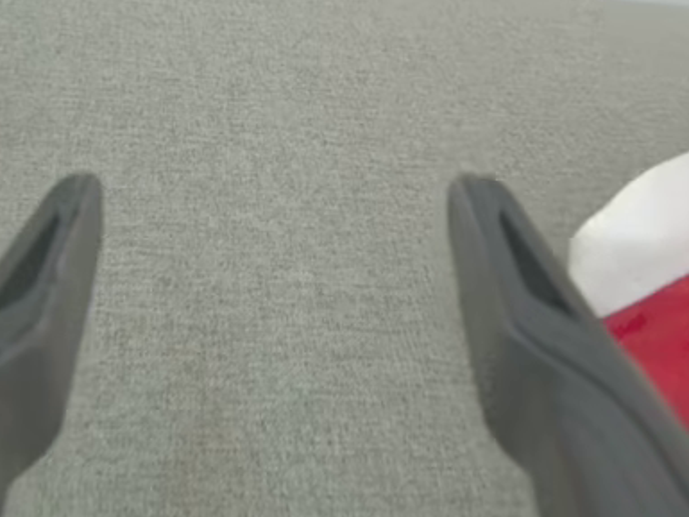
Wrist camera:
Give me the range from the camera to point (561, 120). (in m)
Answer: 0.303
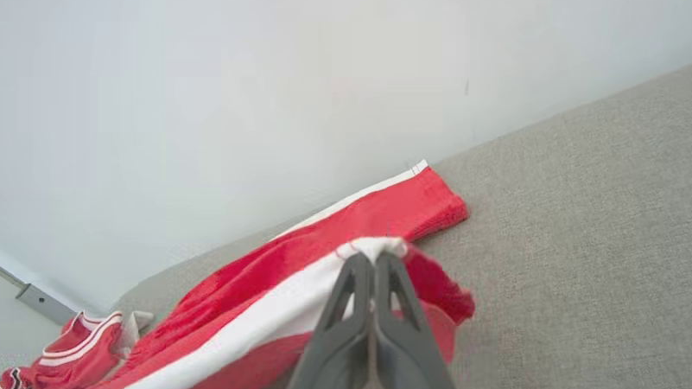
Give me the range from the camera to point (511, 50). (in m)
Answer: 0.490
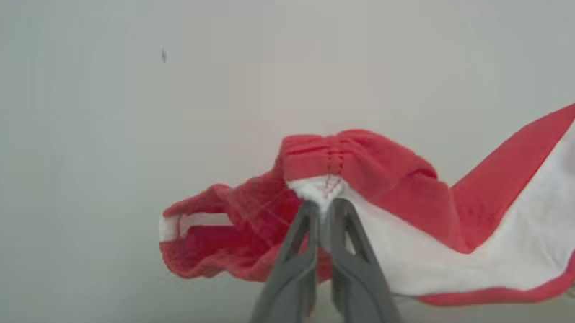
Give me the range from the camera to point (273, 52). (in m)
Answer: 0.321
